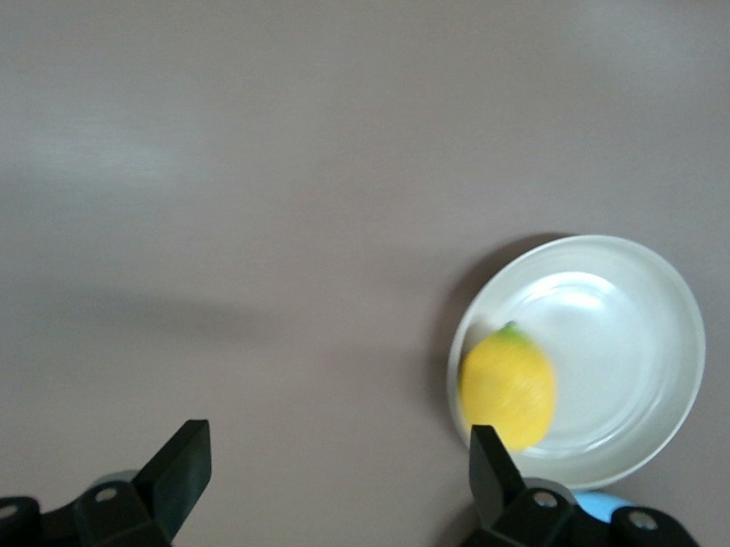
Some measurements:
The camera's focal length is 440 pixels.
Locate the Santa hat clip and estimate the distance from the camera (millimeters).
no Santa hat clip in this image

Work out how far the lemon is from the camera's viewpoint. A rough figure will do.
307 millimetres

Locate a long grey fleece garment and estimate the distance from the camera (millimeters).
not in frame

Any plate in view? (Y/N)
Y

